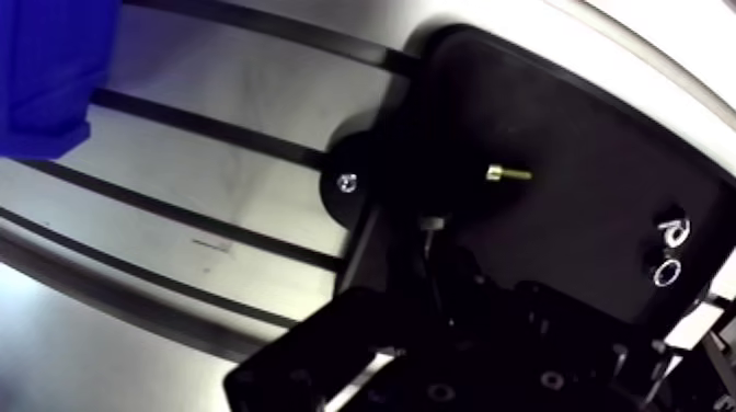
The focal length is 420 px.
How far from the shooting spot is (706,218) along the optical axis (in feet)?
0.56

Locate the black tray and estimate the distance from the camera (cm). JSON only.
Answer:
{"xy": [568, 119], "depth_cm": 15.4}

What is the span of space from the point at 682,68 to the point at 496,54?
9.6cm

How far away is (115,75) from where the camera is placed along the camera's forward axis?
16.1cm

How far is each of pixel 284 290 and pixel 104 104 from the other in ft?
0.43

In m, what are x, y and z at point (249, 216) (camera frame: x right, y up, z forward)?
(-0.048, -0.003, 0.193)

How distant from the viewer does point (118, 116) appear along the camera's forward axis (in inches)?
6.74

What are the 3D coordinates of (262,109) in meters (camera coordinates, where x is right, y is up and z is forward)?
(-0.037, 0.041, 0.166)

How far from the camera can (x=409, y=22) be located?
14.5 centimetres

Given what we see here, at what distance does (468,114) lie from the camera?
0.515 ft

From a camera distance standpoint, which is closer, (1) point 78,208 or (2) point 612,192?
(2) point 612,192

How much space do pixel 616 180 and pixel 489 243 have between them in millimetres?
68

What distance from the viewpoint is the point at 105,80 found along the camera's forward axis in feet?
0.53

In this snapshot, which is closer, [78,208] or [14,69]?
[14,69]

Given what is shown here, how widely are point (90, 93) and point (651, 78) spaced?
0.802 feet

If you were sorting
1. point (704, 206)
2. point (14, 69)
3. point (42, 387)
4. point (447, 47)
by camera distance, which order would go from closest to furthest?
1. point (14, 69)
2. point (447, 47)
3. point (704, 206)
4. point (42, 387)

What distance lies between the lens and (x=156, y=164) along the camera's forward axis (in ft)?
0.60

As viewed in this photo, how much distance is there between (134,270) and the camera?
22.1 centimetres
